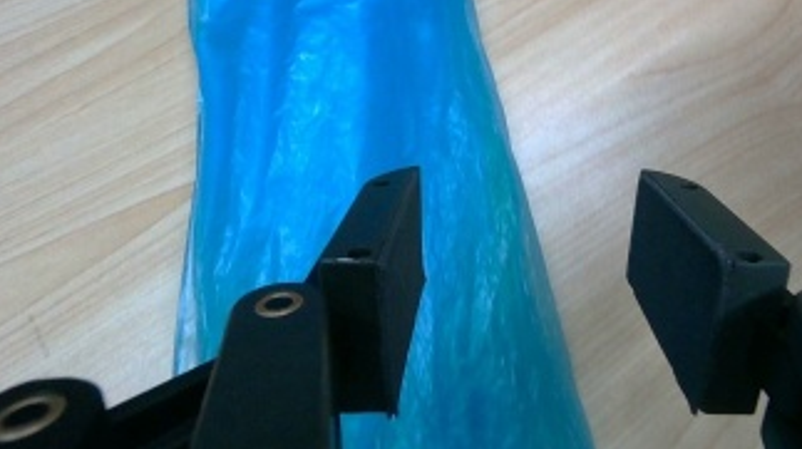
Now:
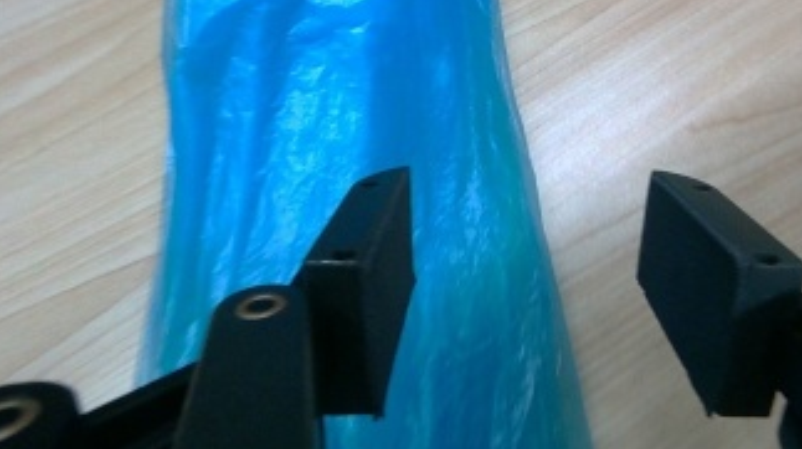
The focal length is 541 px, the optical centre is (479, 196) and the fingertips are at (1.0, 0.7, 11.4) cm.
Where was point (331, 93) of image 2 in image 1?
[332, 56]
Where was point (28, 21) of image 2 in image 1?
[67, 4]
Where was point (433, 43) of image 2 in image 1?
[417, 16]
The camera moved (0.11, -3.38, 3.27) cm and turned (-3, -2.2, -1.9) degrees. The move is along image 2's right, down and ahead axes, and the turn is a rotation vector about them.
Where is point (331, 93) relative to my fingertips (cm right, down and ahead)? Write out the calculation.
In image 1: (332, 56)
Lens distortion: small
Corrected for the turn = (332, 56) rotated by (3, 2.2, 1.9) degrees = (357, 22)
Parallax in y = 22 - 93 = -71 px
Pixels from centre = 22 - 196 = -174 px
Depth = (focal length · move down - pixels from centre · move ahead) / parallax = (541 · (-3.38) - (-174) · 3.27) / (-71) = (-1828.58 - (-568.98)) / (-71) = -1259.6 / (-71) = 17.7 cm
Right of the camera = (x - centre x) · depth / focal length = (331 - 479) · 17.7 / 541 = -4.8 cm
Down from the camera = (y - centre y) · depth / focal length = (93 - 196) · 17.7 / 541 = -3.4 cm
From the fingertips = (right, down, depth) - fingertips = (-4.8, -3.4, 17.7) - (1.0, 0.7, 11.4) = (-5.8, -4.1, 6.3) cm
Is that point where the fingertips would close? no
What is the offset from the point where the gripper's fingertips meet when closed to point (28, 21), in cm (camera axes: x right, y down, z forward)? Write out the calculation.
In image 1: (67, 4)
Lens distortion: small
Corrected for the turn = (67, 4) rotated by (3, 2.2, 1.9) degrees = (98, -36)
Parallax in x = 98 - 28 = 70 px
Pixels from centre = 98 - 479 = -381 px
Depth = (focal length · move right - pixels from centre · move ahead) / parallax = (541 · 0.11 - (-381) · 3.27) / 70 = (59.51 - (-1245.87)) / 70 = 1305.38 / 70 = 18.6 cm
Right of the camera ≈ -15.7 cm
Down from the camera ≈ -6.1 cm
From the fingertips = (right, down, depth) - fingertips = (-15.7, -6.1, 18.6) - (1.0, 0.7, 11.4) = (-16.7, -6.8, 7.2) cm
Is that point where the fingertips would close? no
